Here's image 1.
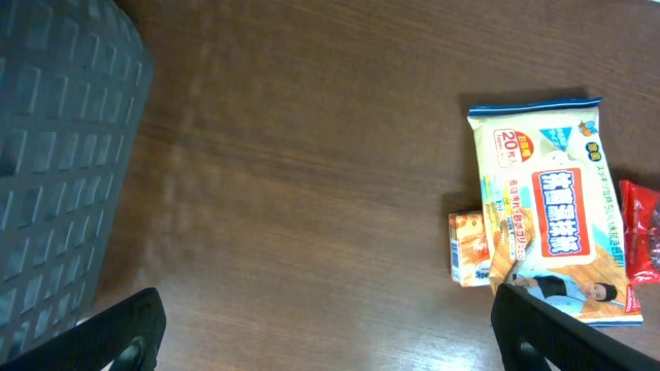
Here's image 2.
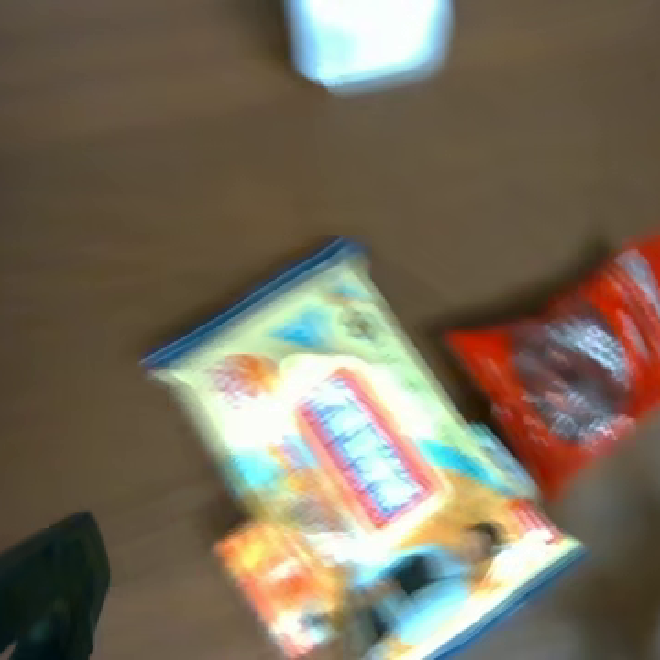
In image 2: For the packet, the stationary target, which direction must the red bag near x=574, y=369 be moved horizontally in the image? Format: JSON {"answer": "left"}
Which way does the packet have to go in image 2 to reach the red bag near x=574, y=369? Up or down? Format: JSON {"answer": "up"}
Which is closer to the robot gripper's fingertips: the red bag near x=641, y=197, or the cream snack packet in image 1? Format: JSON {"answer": "cream snack packet"}
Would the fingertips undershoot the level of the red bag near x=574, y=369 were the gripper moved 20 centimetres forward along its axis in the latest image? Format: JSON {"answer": true}
